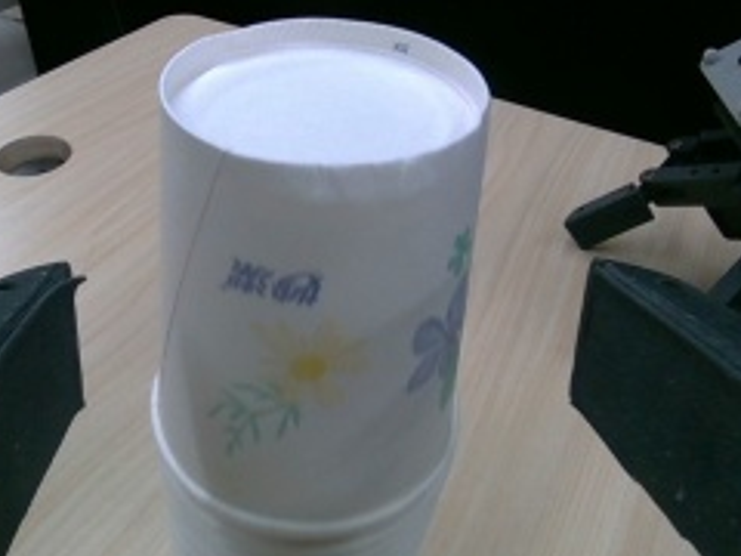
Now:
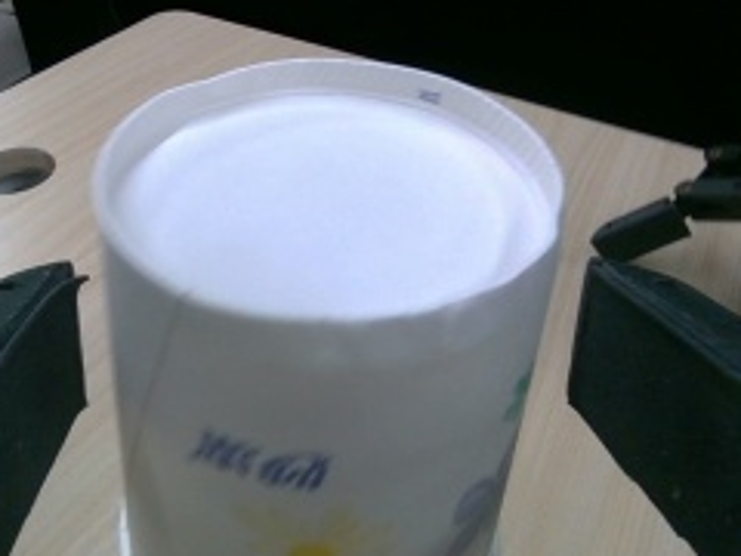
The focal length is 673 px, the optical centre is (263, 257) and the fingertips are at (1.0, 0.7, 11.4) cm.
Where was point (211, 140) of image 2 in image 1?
[237, 75]
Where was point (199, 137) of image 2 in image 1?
[228, 72]
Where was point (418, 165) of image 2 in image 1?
[387, 96]
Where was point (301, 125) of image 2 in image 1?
[304, 66]
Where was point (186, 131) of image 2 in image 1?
[219, 68]
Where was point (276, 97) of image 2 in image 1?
[285, 48]
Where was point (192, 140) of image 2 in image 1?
[223, 74]
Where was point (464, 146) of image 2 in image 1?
[424, 81]
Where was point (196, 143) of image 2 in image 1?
[226, 76]
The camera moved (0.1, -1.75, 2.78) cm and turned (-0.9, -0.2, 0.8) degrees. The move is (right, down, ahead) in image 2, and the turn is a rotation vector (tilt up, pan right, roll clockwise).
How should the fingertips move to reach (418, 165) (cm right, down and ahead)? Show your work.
Match in image 1: (387, 96)
Lens distortion: small
Corrected for the turn = (387, 96) rotated by (0.9, 0.2, -0.8) degrees = (388, 83)
Disparity in y = 83 - 165 = -82 px
Pixels from centre = 83 - 257 = -174 px
Depth = (focal length * move down - pixels from centre * move ahead) / disparity = (673 * (-1.75) - (-174) * 2.78) / (-82) = (-1177.75 - (-483.72)) / (-82) = -694.03 / (-82) = 8.5 cm
Right of the camera = (x - centre x) * depth / focal length = (418 - 263) * 8.5 / 673 = 2.0 cm
Down from the camera = (y - centre y) * depth / focal length = (165 - 257) * 8.5 / 673 = -1.2 cm
Offset = (right, down, depth) - fingertips = (2.0, -1.2, 8.5) - (1.0, 0.7, 11.4) = (1.0, -1.9, -2.9) cm
Between the fingers? no
